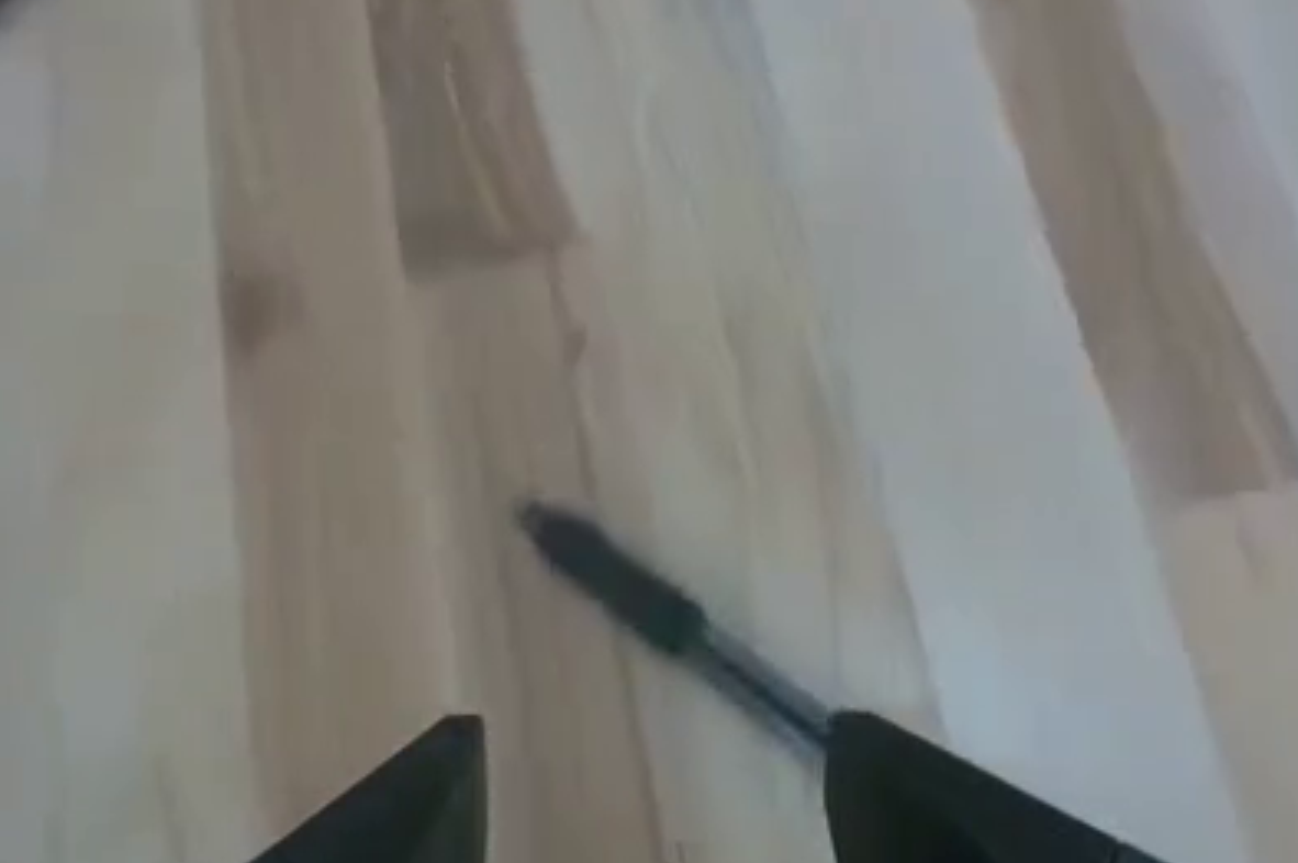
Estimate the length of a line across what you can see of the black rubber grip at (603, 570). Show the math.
Physical size ~ 4.4 cm
Opposite edges: (526, 512), (696, 641)
Size in pixels = sqrt((696 - 526)**2 + (641 - 512)**2) = 213 px
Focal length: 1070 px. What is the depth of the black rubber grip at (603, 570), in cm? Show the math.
Depth = focal length * physical size / size in pixels = 1070 * 4.4 / 213 = 22.1 cm
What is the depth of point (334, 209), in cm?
24.5
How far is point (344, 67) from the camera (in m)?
0.255
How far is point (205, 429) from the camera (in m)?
0.237
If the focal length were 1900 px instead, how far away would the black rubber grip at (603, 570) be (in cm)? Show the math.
Depth = focal length * physical size / size in pixels = 1900 * 4.4 / 213 = 39.2 cm
